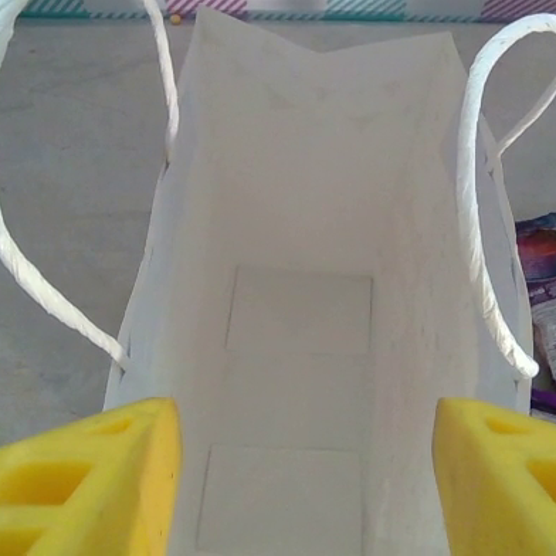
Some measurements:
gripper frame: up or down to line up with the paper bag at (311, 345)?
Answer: Down
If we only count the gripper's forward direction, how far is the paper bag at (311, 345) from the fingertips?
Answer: About 280 mm
